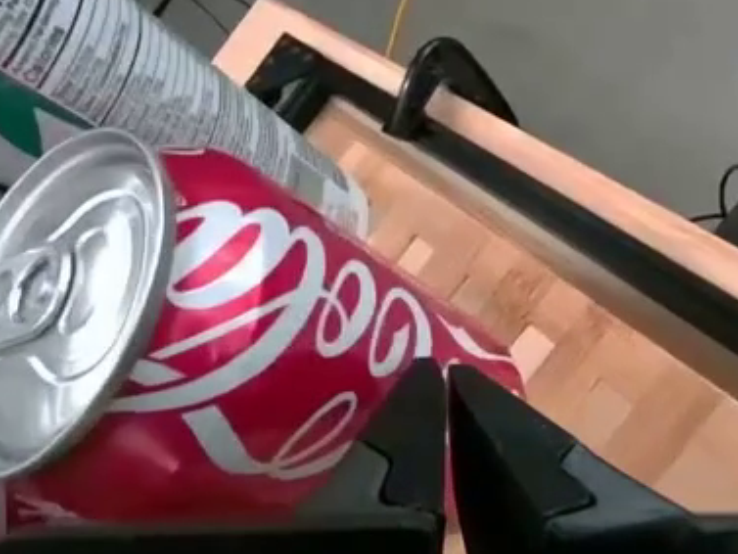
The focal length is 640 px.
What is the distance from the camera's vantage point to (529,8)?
58.96 inches

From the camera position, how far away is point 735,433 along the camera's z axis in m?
0.14

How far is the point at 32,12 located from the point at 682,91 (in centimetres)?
131.8

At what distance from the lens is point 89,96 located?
14.1cm

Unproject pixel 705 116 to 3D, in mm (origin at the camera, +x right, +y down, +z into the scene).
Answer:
(641, -305, 1165)

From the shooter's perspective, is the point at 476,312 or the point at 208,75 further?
the point at 476,312

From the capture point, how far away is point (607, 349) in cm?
16.6

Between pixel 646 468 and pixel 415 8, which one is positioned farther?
pixel 415 8

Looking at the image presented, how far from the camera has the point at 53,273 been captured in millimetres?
95

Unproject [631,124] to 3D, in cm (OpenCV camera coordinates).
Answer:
(52.9, -30.8, 124.5)

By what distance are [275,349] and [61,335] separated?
30 millimetres

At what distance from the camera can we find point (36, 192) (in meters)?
0.10

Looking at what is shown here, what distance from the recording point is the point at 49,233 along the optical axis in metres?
0.10

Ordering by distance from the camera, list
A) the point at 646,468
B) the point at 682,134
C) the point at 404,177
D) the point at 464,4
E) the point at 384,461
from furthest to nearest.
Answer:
the point at 464,4, the point at 682,134, the point at 404,177, the point at 646,468, the point at 384,461

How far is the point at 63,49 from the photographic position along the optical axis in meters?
0.13

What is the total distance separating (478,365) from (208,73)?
10.4cm

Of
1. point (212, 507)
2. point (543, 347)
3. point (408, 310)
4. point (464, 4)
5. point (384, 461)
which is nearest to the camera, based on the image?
point (384, 461)

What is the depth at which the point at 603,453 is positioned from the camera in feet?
0.52

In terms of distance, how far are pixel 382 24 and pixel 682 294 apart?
1628mm

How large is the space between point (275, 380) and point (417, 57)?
0.38m

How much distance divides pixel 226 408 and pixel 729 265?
296mm

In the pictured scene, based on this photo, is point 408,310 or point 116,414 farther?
point 408,310

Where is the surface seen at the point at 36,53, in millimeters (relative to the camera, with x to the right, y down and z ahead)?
(-68, -46, 131)
